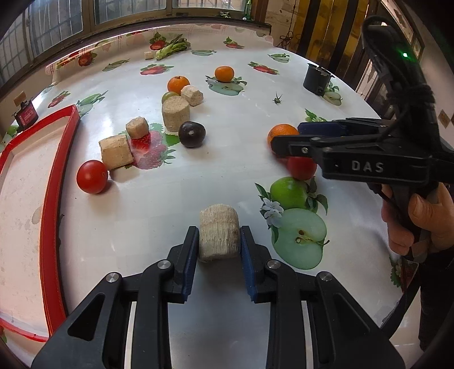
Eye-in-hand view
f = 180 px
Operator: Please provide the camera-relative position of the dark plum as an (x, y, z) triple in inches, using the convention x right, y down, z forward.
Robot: (-1.0, -2.0, 6.6)
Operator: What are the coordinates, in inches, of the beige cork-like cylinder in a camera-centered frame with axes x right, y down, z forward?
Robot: (0.0, 1.2, 4.2)
